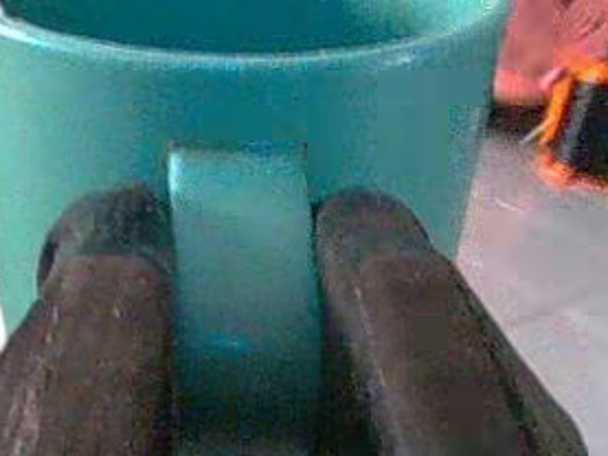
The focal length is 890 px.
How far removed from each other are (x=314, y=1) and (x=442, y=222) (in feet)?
0.21

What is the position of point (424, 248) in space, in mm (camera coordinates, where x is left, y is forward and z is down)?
(-11, 84, 2)

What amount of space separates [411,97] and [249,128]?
0.02 metres

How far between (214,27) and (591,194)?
53.5 centimetres

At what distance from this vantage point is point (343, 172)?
0.341 feet

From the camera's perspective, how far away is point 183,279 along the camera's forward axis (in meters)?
0.08

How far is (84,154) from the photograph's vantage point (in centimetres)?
10.1

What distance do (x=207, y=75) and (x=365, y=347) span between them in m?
0.04

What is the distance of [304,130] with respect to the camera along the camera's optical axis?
98 mm

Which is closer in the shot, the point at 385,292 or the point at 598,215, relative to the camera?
the point at 385,292

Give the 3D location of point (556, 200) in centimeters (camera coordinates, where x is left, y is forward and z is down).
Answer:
(-16.8, 63.5, -1.9)

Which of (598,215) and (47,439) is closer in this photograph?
(47,439)

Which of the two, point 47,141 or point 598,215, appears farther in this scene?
point 598,215

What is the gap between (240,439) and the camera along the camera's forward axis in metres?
0.08

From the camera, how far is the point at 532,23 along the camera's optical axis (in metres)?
0.71

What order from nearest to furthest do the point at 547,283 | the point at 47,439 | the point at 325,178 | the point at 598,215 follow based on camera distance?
the point at 47,439 → the point at 325,178 → the point at 547,283 → the point at 598,215

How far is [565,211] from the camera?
0.61 metres

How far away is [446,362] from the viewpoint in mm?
68

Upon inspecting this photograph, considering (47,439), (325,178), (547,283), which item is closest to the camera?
(47,439)

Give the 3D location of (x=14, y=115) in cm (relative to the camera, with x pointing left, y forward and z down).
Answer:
(3.5, 10.5, -1.4)

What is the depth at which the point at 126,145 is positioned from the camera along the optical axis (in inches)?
3.86

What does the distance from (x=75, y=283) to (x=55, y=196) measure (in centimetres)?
3.9
